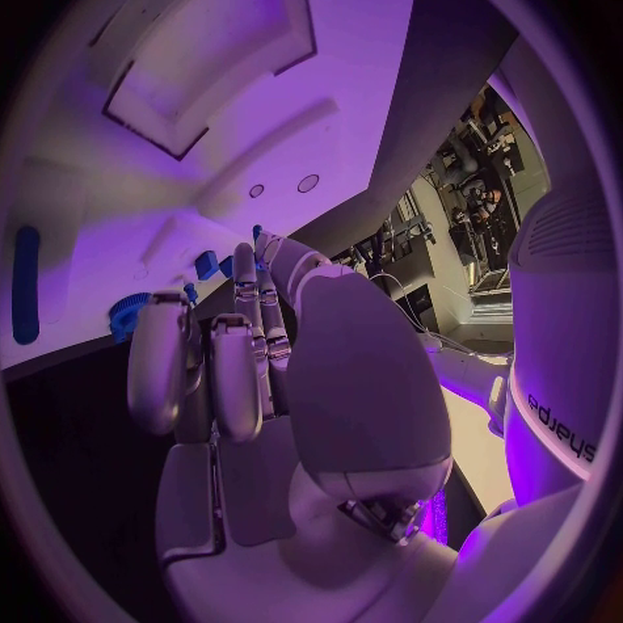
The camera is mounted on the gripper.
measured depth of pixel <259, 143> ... 0.09 m
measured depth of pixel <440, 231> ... 2.39 m
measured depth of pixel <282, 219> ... 0.19 m
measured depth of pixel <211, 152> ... 0.07 m
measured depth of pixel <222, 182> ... 0.10 m
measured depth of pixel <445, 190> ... 2.18 m
